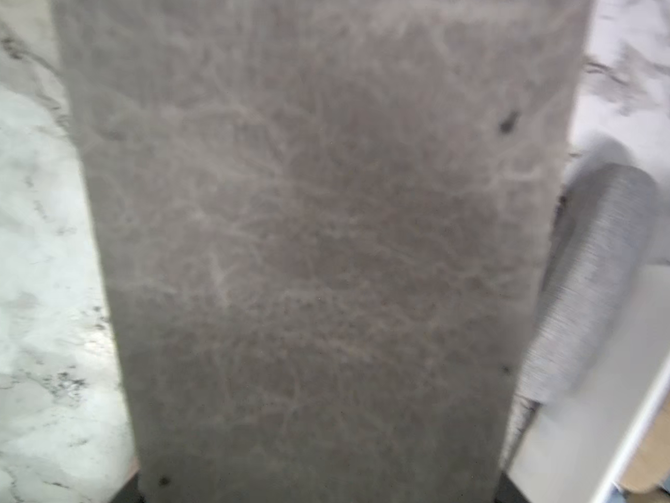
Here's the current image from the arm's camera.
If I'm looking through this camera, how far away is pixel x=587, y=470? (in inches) approximately 9.0 in
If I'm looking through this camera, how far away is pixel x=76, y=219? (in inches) approximately 6.7 in
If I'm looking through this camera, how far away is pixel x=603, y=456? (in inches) approximately 8.7 in
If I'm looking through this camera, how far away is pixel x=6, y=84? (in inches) approximately 5.9 in
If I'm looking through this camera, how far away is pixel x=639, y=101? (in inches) approximately 10.4 in
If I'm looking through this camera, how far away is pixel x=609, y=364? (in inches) approximately 9.5 in
